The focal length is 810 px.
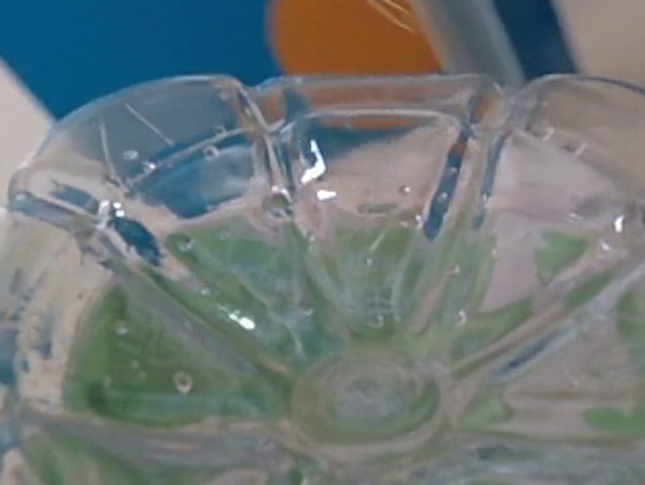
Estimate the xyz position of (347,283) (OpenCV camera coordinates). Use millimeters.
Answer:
(5, 9, 175)

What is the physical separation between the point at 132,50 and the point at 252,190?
1.261ft

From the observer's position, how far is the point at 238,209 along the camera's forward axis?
0.185 metres

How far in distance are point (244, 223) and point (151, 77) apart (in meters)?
0.394

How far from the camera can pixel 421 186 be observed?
17.6 cm

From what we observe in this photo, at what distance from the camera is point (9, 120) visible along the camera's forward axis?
532mm

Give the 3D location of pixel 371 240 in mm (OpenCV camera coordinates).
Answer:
(11, 0, 176)

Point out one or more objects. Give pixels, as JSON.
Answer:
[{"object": "green label", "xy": [180, 341]}]

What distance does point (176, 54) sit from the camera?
54.8 cm

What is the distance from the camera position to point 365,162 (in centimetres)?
18.2

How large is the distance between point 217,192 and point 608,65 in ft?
1.131

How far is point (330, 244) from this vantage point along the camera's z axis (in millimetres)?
179

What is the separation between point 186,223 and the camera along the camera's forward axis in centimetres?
18.5

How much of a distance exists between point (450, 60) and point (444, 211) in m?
0.471

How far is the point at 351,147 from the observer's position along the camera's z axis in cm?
18.4
